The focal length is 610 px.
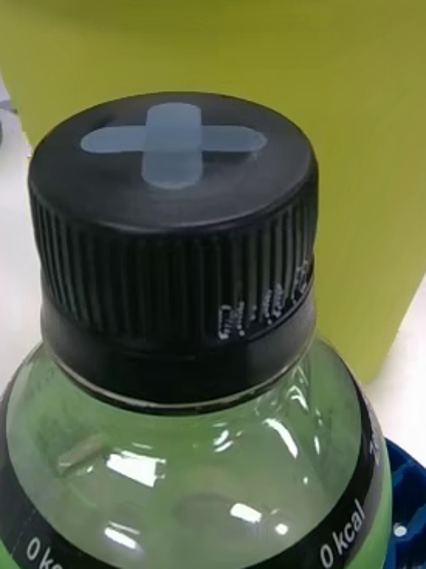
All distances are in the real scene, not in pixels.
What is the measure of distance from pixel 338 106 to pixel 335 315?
0.10 m

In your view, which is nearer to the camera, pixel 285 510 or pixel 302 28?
pixel 285 510

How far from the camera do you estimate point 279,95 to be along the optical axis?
140 mm

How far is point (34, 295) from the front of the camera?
36.1 centimetres

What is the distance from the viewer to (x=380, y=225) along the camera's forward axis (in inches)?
7.43

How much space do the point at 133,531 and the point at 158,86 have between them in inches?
3.91

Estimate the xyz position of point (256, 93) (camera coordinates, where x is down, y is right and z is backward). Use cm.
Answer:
(-4.4, 1.0, -13.9)

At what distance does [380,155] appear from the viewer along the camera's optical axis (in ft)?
0.53

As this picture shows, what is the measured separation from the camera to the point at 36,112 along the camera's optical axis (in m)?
0.18

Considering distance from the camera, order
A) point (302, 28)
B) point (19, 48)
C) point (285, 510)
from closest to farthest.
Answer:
1. point (285, 510)
2. point (302, 28)
3. point (19, 48)

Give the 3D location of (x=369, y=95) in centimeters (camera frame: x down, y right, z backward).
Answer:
(-4.5, 3.7, -14.3)

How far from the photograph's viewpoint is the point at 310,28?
124 mm

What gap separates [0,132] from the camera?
464mm

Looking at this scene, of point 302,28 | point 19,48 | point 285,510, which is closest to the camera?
point 285,510

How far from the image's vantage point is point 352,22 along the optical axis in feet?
0.41

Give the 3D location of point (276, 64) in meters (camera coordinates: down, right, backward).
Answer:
(-0.049, 0.014, -0.132)

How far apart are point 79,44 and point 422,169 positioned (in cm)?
10.1

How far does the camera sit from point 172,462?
0.275ft

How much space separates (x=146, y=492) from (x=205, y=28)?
9.2 cm

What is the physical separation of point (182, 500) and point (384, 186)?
11.9 cm

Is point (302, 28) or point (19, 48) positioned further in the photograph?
point (19, 48)

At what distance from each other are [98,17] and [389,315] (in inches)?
6.78
